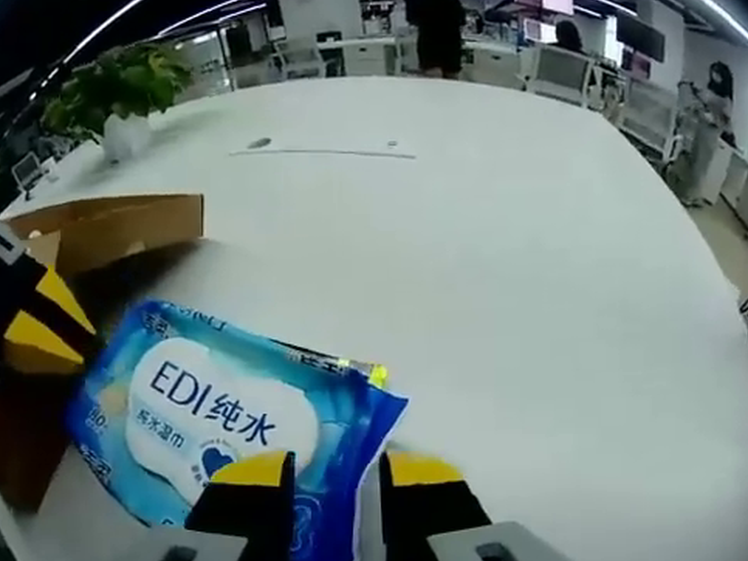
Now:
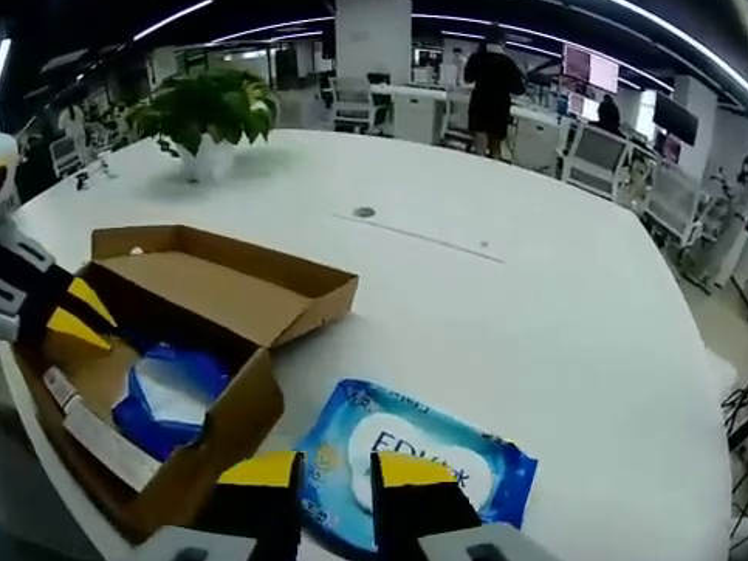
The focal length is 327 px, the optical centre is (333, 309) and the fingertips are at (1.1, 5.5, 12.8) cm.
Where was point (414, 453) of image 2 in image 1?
[197, 388]
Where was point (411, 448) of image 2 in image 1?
[194, 381]
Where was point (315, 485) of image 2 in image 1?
[97, 431]
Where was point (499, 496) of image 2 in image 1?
[335, 459]
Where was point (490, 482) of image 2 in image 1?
[319, 436]
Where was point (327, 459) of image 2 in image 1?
[111, 398]
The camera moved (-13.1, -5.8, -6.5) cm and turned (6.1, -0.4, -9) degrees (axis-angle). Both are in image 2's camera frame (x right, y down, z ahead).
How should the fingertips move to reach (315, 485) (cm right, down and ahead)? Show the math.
Match in image 1: (97, 431)
Lens distortion: too large to triangulate
Estimated depth ≈ 20.0 cm
Right of the camera ≈ -1.3 cm
Down from the camera ≈ 12.0 cm
From the fingertips = (right, down, depth) − fingertips = (-1.3, 12.0, 20.0) − (1.1, 5.5, 12.8) = (-2.4, 6.5, 7.2) cm
Would closing now pinch that exact spot? no
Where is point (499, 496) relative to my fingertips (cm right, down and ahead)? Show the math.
Match in image 1: (335, 459)
Lens distortion: too large to triangulate
Estimated depth ≈ 18.3 cm
Right of the camera ≈ 11.8 cm
Down from the camera ≈ 13.3 cm
From the fingertips = (right, down, depth) − fingertips = (11.8, 13.3, 18.3) − (1.1, 5.5, 12.8) = (10.7, 7.8, 5.5) cm
Would closing now pinch that exact spot? no
